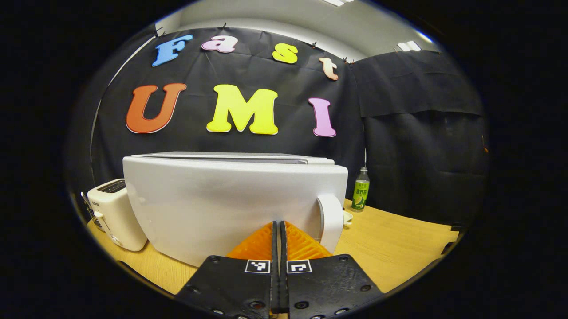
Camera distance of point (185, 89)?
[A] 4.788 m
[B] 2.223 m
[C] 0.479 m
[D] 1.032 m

[C]

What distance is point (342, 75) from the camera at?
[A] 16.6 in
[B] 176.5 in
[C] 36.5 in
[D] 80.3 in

[C]

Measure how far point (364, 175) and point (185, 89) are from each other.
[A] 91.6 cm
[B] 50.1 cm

[A]

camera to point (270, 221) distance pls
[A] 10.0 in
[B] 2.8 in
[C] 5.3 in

[C]

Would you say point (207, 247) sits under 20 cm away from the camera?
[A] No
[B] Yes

[B]

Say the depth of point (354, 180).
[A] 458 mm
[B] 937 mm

[B]

